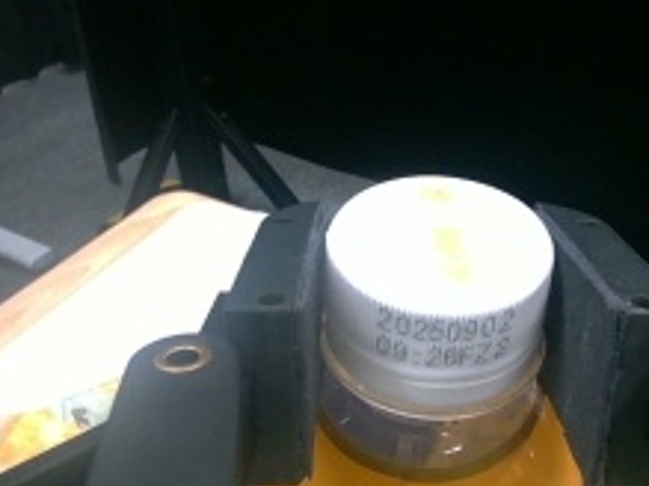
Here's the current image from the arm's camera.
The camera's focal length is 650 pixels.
Could you figure out which of the surface at (226, 333) and the surface at (125, 140) is farther away?
The surface at (125, 140)
Report the point-to-point distance between the surface at (226, 333) and the surface at (10, 211).
~181.0 centimetres
Find the distance between the surface at (434, 315) and the surface at (481, 300).
~0.7 centimetres
Give the depth of the surface at (40, 217) relative to the camera.
~169.0 centimetres
